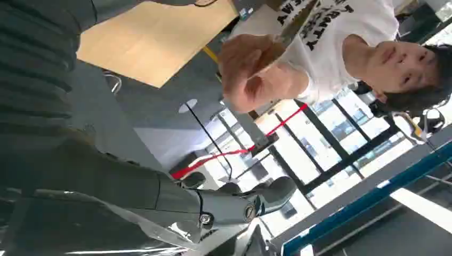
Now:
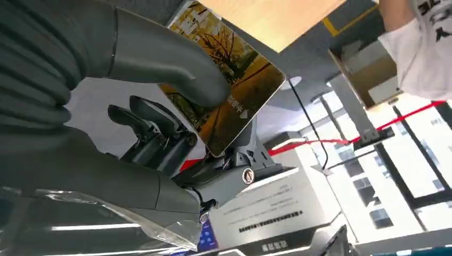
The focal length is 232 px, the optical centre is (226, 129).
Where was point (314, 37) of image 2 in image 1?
[200, 64]
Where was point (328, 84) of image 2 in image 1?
[221, 102]
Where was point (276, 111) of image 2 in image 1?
[180, 134]
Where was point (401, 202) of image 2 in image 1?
[297, 192]
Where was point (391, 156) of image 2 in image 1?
[282, 155]
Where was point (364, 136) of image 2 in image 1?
[257, 144]
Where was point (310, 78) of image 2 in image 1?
[205, 99]
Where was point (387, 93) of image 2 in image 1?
[265, 105]
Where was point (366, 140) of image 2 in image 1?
[260, 146]
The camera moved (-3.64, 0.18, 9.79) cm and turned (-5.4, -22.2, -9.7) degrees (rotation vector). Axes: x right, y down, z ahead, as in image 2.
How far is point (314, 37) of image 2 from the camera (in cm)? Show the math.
In image 1: (200, 64)
Lens distortion: small
Without the rotation = (200, 64) rotated by (5.4, 22.2, 9.7) degrees = (306, 40)
Disparity in x = 306 - 314 = -8 px, too small to triangulate
Depth ≈ 209.9 cm
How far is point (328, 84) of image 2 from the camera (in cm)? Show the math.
In image 1: (221, 102)
Lens distortion: small
Without the rotation = (221, 102) rotated by (5.4, 22.2, 9.7) degrees = (322, 84)
Disparity in x = 322 - 328 = -6 px, too small to triangulate
Depth ≈ 327.5 cm
